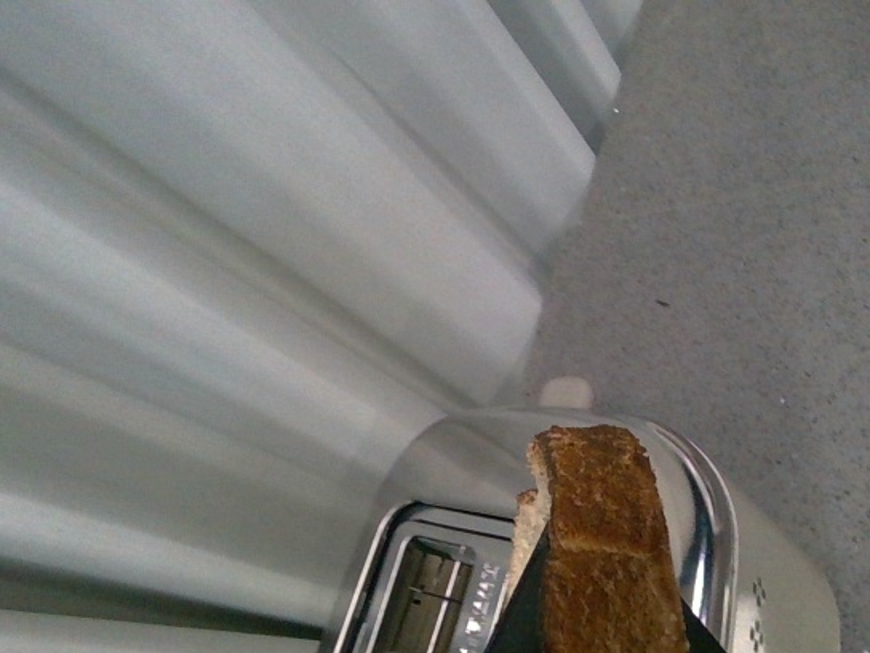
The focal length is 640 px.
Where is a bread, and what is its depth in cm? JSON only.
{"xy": [616, 652], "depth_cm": 6.6}
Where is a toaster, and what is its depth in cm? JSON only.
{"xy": [413, 623], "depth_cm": 24.6}
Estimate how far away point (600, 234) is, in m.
0.536
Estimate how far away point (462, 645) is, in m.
0.217
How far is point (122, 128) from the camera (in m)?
0.333
